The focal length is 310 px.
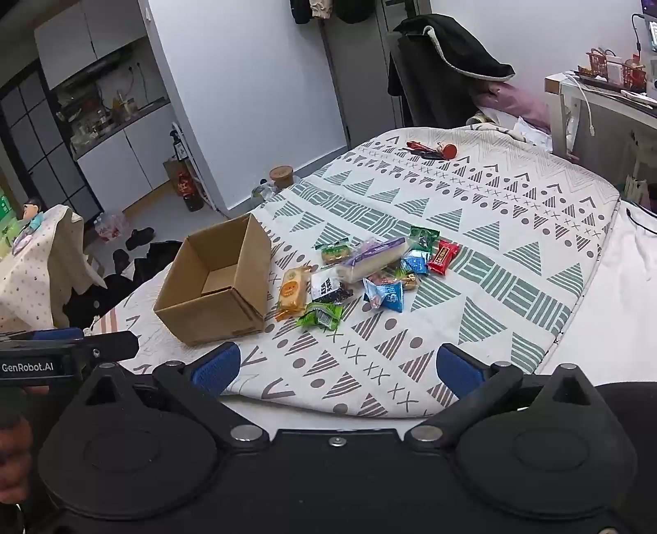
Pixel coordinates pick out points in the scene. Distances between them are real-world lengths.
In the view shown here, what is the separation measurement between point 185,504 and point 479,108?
1.134 meters

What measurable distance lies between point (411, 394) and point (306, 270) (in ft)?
0.933

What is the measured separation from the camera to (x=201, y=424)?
5.9 centimetres

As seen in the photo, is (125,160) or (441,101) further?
(125,160)

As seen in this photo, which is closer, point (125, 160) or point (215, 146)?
point (215, 146)

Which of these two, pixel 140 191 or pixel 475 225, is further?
pixel 140 191

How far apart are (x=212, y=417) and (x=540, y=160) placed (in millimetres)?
823

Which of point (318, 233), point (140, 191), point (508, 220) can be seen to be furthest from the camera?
point (140, 191)

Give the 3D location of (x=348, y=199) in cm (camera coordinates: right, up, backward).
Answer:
(2.4, 16.1, -68.7)

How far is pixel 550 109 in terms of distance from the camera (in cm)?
55.9

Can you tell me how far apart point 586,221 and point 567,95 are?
320 mm

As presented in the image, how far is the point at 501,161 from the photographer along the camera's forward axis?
2.148ft

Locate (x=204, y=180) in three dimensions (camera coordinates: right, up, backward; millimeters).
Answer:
(-793, 534, -1665)

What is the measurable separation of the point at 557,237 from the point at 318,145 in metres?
1.671

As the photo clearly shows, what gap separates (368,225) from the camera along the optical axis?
23.51 inches

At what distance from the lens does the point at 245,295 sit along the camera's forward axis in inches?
16.30

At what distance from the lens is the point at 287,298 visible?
468mm

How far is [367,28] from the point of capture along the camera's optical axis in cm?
123.0

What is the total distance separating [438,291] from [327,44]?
1.774m

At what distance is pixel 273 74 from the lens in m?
1.433

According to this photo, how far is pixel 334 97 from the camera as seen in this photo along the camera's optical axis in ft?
5.714

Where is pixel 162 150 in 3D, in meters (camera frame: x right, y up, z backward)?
(-1.523, 1.046, -2.225)

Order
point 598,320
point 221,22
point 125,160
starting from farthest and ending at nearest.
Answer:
point 125,160, point 221,22, point 598,320
